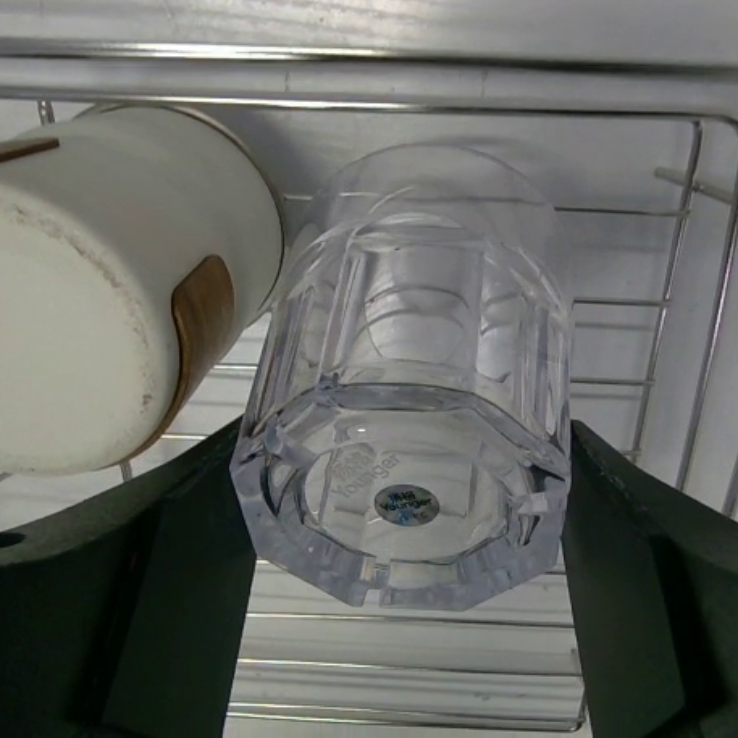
> I need to know whether the rack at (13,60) is less than 81 millimeters from the hand's fingertips.
nope
